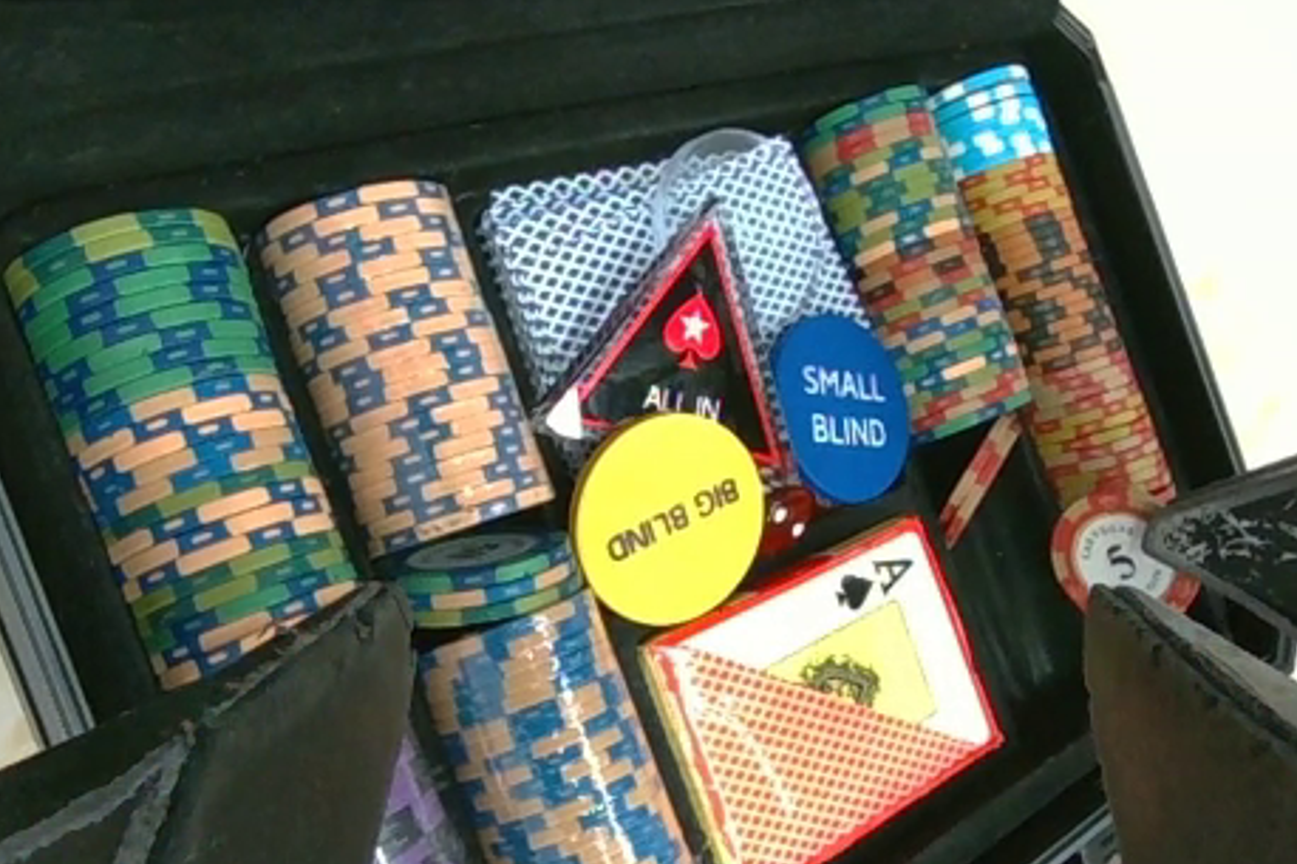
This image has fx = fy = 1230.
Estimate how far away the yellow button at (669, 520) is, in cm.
27.7
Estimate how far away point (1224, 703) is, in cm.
10.6
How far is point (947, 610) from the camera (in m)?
0.323
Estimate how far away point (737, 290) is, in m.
0.289
